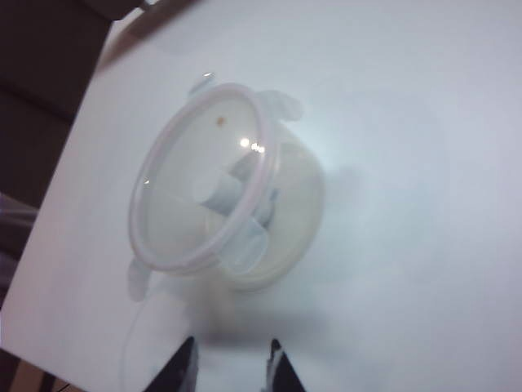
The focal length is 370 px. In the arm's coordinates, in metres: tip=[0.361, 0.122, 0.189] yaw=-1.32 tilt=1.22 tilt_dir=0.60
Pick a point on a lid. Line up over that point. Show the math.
Lid: pixel (204, 177)
Going straight down, the gripper lands at: (451, 382)
Gap right in the picture ~ -0.134 m
Gap up in the picture ~ 0.146 m
Picture right, in the arm's axes = (cos(yaw), sin(yaw)) = (cos(-1.32), sin(-1.32)) = (0.248, -0.969)
Picture up, in the arm's axes = (-sin(yaw), cos(yaw)) = (0.969, 0.248)
Move = gap right * picture right + gap up * picture up = -0.134 * (0.248, -0.969) + 0.146 * (0.969, 0.248) = (0.108, 0.166) m
New position = tip + move = (0.361, 0.122) + (0.108, 0.166) = (0.469, 0.288) m
Length of the move = sqrt(0.108**2 + 0.166**2) = 0.198 m
Lined up before the move (within 0.02 m)? 0.198 >= 0.02, so no
